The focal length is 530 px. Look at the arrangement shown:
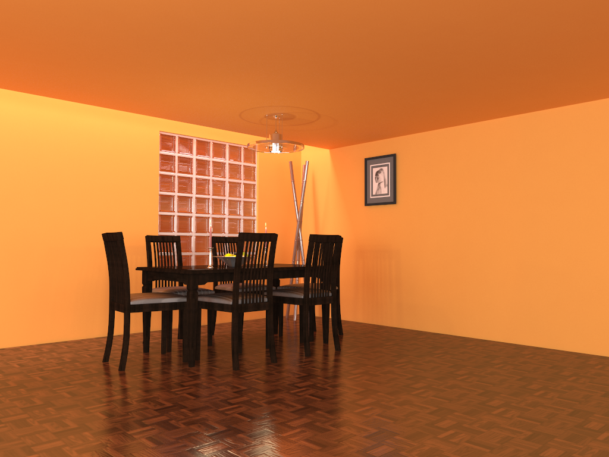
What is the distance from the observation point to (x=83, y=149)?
411 cm

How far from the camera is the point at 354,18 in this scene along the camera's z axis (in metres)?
2.31

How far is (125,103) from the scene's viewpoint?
3680mm

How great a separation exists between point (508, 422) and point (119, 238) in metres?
2.24

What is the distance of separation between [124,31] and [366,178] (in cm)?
295

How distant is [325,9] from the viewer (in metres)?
2.22

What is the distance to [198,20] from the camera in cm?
233

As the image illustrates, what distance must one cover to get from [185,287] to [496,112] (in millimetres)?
2624

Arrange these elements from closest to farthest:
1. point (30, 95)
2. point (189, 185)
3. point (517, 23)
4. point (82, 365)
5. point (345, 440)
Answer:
1. point (345, 440)
2. point (517, 23)
3. point (82, 365)
4. point (30, 95)
5. point (189, 185)

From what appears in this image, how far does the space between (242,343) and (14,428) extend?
1979mm

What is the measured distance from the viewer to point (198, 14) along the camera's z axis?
2.27 m

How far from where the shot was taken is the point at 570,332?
12.0 ft

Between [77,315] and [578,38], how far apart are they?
12.3 ft

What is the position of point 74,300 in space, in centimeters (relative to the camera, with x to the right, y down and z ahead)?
(-176, 55, 404)

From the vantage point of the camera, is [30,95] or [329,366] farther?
[30,95]

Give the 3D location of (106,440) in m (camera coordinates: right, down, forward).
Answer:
(-0.73, 0.78, 1.95)

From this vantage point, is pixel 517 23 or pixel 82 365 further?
pixel 82 365

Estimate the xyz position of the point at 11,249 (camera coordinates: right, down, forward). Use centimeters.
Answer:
(-208, 15, 374)

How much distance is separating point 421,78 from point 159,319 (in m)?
2.91

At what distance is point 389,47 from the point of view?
2.64 metres

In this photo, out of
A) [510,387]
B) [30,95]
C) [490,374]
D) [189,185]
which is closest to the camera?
[510,387]

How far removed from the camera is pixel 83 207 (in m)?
4.10

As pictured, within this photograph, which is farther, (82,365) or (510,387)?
(82,365)
